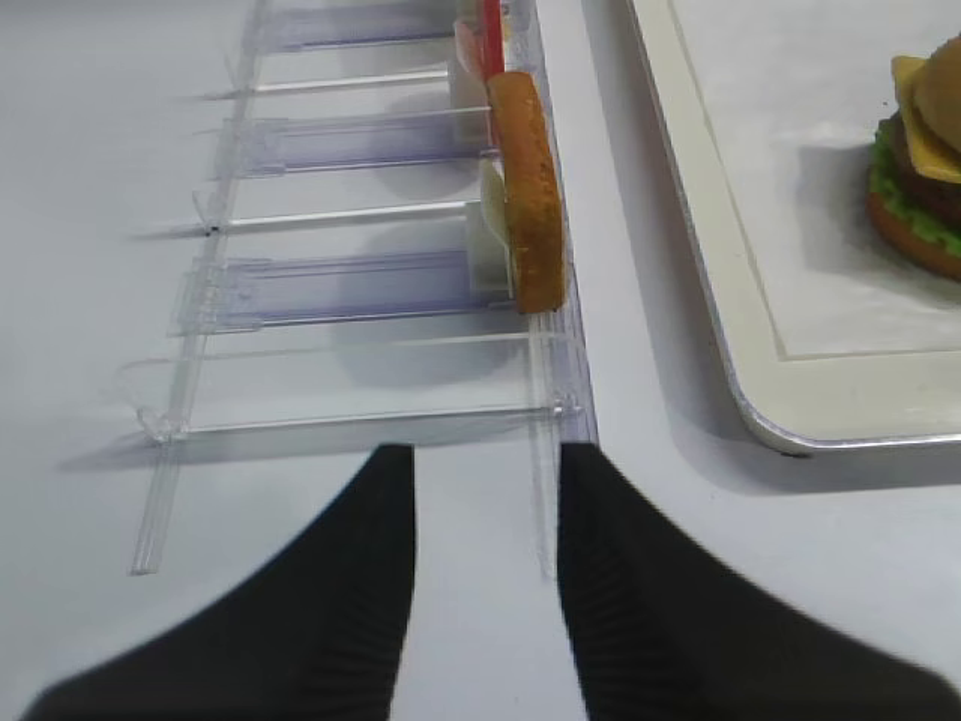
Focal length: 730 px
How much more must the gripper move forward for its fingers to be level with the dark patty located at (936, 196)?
244 millimeters.

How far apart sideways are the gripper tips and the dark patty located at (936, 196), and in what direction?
216 millimeters to the right.

